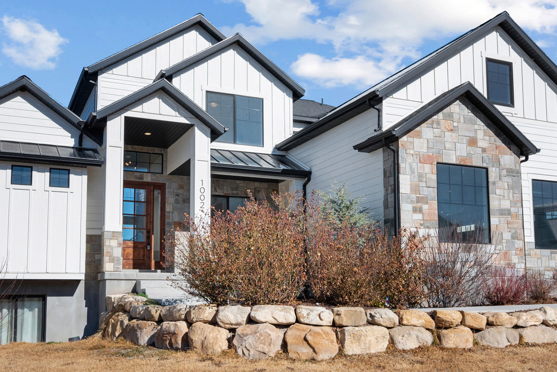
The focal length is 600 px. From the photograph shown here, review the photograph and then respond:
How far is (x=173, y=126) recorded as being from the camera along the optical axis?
603 inches

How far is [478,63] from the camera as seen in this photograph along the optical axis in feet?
54.4

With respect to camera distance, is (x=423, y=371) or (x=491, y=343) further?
(x=491, y=343)

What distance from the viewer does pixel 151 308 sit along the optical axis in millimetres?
9491

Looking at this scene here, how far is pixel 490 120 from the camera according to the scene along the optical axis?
1501 cm

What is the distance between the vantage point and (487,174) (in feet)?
48.3

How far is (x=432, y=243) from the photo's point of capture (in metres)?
13.0

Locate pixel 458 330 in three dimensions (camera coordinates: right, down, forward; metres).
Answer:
(2.67, 2.14, 8.75)

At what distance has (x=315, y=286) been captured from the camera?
10056 millimetres

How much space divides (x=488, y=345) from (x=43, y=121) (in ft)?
38.8

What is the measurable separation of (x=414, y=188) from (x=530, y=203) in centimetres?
470

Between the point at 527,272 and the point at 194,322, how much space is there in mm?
9341

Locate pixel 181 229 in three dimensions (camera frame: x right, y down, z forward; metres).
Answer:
(-2.61, 1.19, 16.20)

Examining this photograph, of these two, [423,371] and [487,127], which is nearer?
[423,371]

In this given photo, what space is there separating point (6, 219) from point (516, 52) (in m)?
14.0

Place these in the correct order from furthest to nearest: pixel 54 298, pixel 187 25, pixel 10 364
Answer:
pixel 187 25
pixel 54 298
pixel 10 364

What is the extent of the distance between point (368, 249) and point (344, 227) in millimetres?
1368

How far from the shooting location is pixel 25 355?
9.70 m

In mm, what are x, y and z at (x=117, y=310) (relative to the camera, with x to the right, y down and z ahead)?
(-3065, 2380, 11315)

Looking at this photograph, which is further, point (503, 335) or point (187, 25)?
point (187, 25)

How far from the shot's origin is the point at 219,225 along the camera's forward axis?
9661mm

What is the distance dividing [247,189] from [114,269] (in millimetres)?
5423

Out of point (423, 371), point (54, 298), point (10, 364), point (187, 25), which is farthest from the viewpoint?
point (187, 25)
